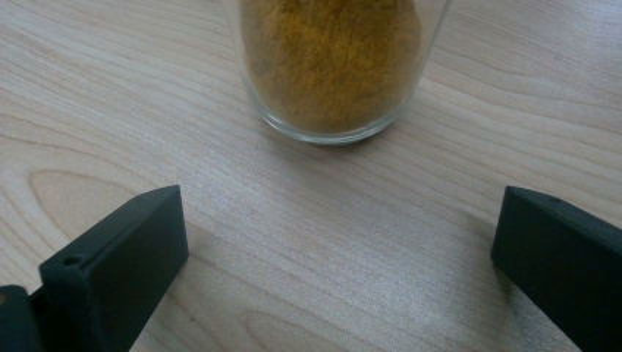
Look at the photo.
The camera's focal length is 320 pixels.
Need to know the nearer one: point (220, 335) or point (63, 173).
point (220, 335)
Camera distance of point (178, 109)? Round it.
about 12 centimetres
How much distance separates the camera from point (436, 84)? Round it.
about 13 centimetres
